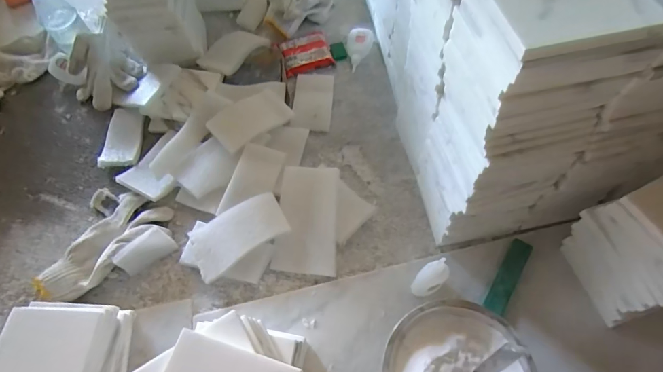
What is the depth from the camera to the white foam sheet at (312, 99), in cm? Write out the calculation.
Edges: (312, 74), (312, 131)
Real span across the line of sight: about 9.1 cm
Span in the image = 131 - 74 = 57 px
Focal length: about 400 px
Distance = focal length * real span / span in the image = 400 * 9.1 / 57 = 63.9 cm
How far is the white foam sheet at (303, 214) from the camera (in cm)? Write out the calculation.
Edges: (305, 166), (301, 273)
Real span across the line of sight: about 14.2 cm
Span in the image = sqrt((305 - 301)^2 + (273 - 166)^2) = 107 px
Distance = focal length * real span / span in the image = 400 * 14.2 / 107 = 53.1 cm
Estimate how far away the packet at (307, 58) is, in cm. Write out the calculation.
Edges: (282, 61), (329, 47)
Real span across the line of sight: about 8.6 cm
Span in the image = sqrt((329 - 282)^2 + (61 - 47)^2) = 49 px
Distance = focal length * real span / span in the image = 400 * 8.6 / 49 = 70.2 cm
